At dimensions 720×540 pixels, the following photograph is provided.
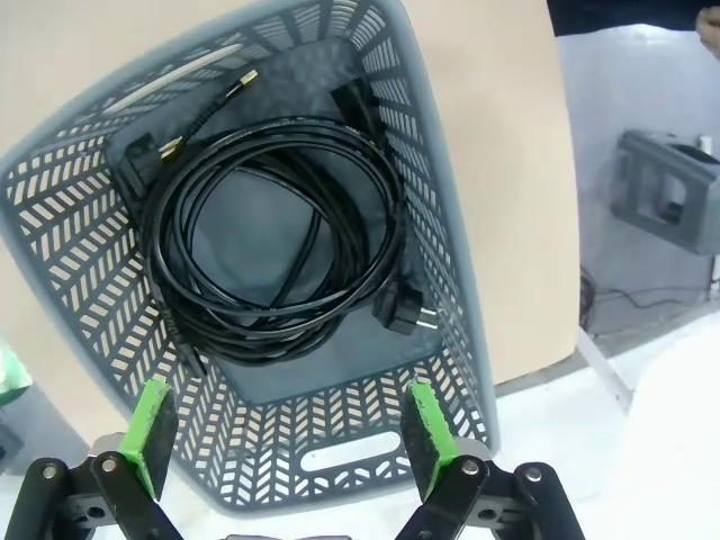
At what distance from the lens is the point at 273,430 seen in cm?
35.1

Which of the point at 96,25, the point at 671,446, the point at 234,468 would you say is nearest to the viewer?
the point at 96,25

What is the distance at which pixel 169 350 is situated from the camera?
285 millimetres

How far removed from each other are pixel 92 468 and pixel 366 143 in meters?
0.23

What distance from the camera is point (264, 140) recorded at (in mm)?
240

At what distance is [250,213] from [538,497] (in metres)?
0.26

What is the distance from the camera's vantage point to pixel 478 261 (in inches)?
13.00

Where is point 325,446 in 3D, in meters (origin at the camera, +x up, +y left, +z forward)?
(-0.137, 0.029, 0.320)

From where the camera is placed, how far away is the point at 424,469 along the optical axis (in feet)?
0.37

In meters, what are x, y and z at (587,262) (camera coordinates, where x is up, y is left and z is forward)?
(0.064, -0.819, 1.319)

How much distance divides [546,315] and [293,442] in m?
0.26

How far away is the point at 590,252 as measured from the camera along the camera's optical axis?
4.273 ft

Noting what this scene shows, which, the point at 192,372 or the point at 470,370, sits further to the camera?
the point at 192,372

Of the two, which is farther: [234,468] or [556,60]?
[234,468]

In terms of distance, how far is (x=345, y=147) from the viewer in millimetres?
251

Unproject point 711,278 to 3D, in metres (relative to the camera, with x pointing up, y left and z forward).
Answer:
(0.009, -1.640, 1.404)

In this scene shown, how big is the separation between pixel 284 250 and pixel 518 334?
9.07 inches

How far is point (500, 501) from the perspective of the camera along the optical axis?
9.0 centimetres

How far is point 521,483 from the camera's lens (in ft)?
0.30

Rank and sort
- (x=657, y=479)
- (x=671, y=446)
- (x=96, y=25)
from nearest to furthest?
(x=96, y=25) < (x=671, y=446) < (x=657, y=479)

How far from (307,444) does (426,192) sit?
23.5cm

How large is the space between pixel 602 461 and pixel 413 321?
1.29 metres

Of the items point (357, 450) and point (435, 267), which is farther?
point (357, 450)
